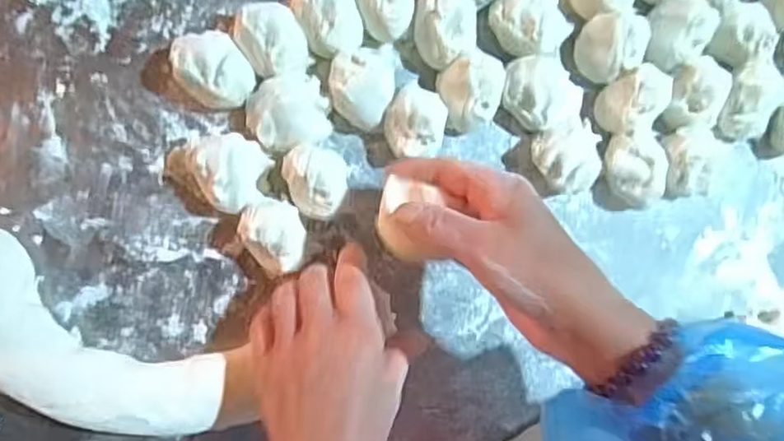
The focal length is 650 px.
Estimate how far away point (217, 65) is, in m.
0.406
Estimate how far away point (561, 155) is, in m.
0.450
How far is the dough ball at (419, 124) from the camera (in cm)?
44.7
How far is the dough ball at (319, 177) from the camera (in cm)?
43.5
